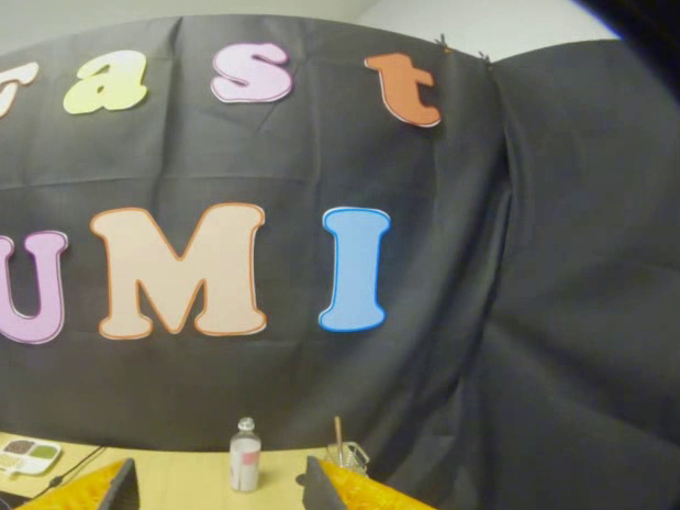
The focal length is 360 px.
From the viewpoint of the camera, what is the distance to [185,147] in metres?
0.697

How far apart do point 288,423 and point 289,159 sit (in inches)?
27.61

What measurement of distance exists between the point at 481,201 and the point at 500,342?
402 mm

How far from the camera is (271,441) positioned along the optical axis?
0.740 m

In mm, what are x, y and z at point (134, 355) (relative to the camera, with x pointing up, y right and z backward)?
(-243, -438, -637)

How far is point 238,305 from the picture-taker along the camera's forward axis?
2.378ft

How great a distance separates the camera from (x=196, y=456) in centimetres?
65.4

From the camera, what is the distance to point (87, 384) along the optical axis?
0.585 meters

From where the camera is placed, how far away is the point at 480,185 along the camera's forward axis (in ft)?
2.848

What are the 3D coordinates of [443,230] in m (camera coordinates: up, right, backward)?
(0.076, 0.264, -0.864)

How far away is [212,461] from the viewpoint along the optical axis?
64.9 centimetres

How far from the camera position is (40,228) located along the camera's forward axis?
560 mm

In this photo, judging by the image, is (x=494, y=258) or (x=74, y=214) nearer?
(x=74, y=214)

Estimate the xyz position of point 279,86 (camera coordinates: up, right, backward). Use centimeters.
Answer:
(47.8, -10.8, -77.9)

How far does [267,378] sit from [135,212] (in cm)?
51.6

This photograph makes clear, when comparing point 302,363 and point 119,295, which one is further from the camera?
point 302,363

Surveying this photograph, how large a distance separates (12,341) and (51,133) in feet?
1.900

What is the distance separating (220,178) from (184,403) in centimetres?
58.7

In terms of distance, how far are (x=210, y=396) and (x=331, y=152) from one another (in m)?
0.696

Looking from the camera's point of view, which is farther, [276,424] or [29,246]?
[276,424]

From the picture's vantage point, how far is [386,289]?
836 mm
